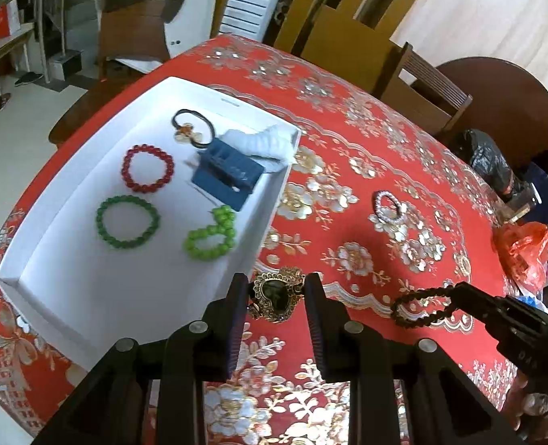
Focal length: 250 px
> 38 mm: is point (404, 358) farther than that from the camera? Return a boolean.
true
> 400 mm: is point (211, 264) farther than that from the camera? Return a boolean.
false
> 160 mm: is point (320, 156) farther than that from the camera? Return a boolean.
true
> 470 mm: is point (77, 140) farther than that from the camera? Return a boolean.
false
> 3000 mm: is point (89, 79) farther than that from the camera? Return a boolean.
false
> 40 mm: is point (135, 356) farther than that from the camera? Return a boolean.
true
